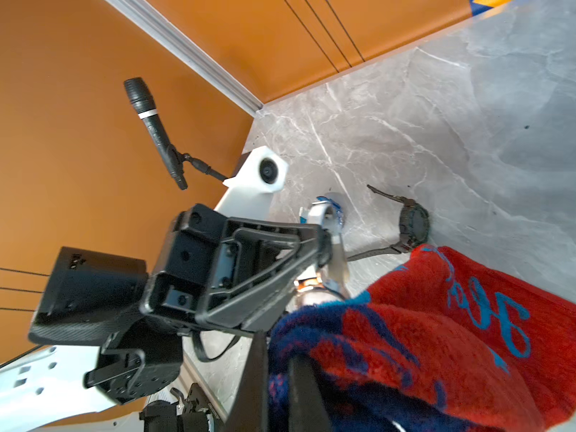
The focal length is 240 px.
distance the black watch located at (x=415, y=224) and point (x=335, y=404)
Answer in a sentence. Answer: The straight-line distance between the black watch located at (x=415, y=224) and point (x=335, y=404) is 26.3 centimeters.
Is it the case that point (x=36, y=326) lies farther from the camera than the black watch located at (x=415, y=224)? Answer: no
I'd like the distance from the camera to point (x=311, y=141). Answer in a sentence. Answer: The z-distance from the camera to point (x=311, y=141) is 55.7 centimeters.
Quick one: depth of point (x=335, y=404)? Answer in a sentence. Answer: Point (x=335, y=404) has a depth from the camera of 7.6 centimeters.
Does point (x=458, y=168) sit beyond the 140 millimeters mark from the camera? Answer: yes
